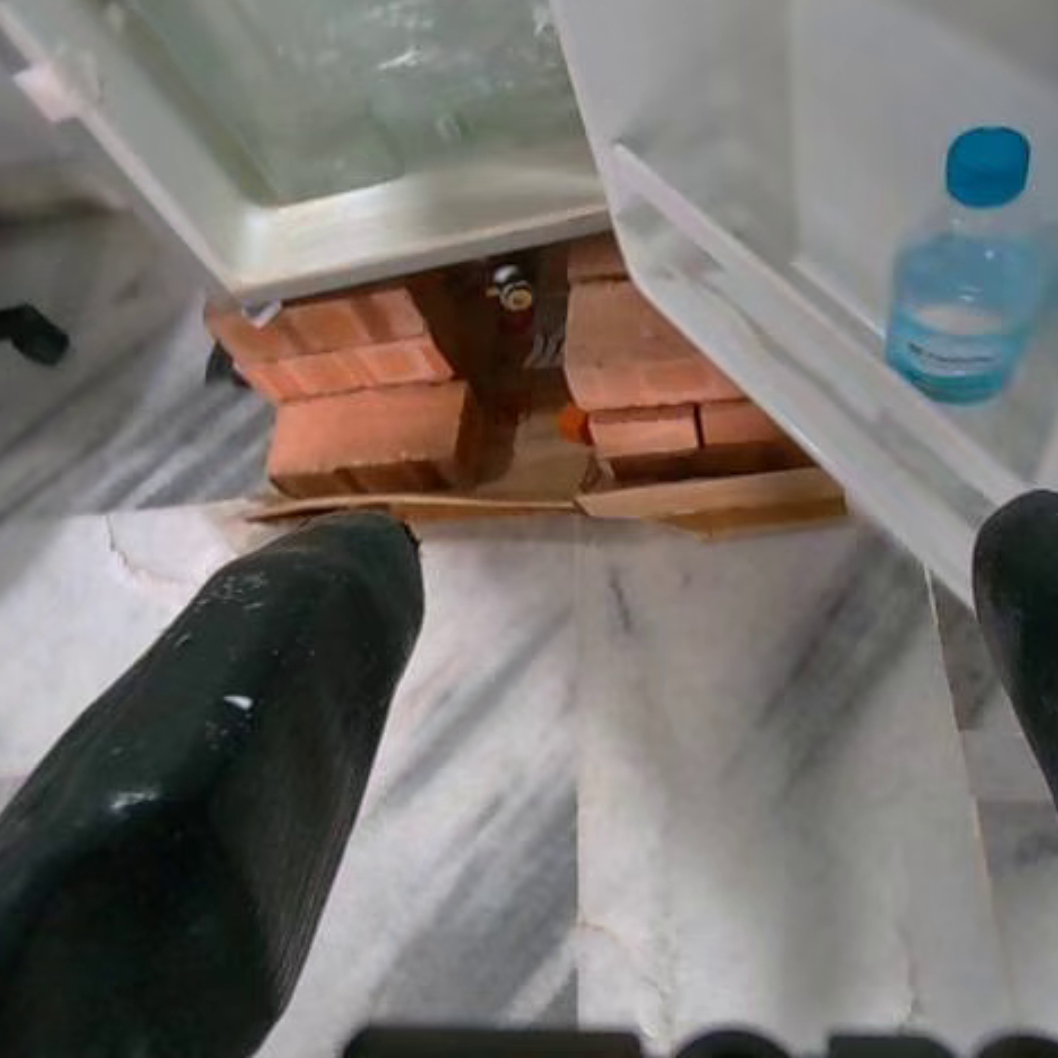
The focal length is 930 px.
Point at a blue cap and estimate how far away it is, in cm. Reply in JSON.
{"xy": [989, 159], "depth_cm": 33.1}
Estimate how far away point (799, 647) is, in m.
0.811
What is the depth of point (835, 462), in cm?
51.8
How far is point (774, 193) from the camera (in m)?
0.558
